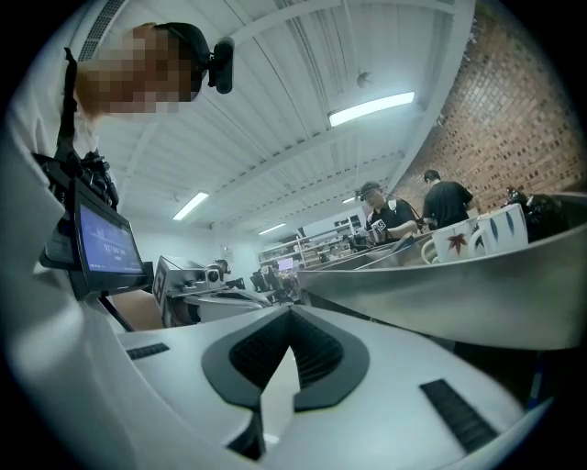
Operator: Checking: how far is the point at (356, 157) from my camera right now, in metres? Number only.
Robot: 2.419
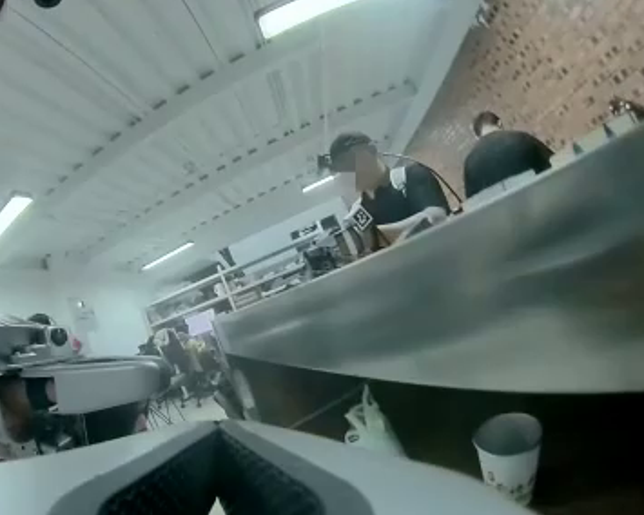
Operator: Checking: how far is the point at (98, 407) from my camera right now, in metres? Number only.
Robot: 0.127
